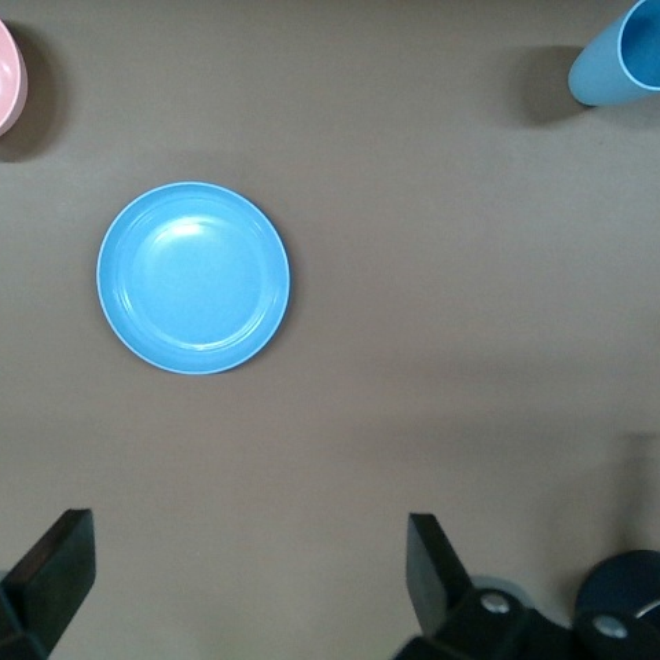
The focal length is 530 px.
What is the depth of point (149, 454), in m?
0.606
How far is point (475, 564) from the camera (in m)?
0.634
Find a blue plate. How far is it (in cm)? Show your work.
Pixel: (193, 279)
Endpoints: (96, 278), (290, 278)
Apparent span = 290 − 96 = 194 px
Physical span ≈ 20.2 cm
Distance = focal length × physical span ÷ apparent span = 530 × 20.2 ÷ 194 = 55.2 cm
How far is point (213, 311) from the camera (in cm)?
57.0
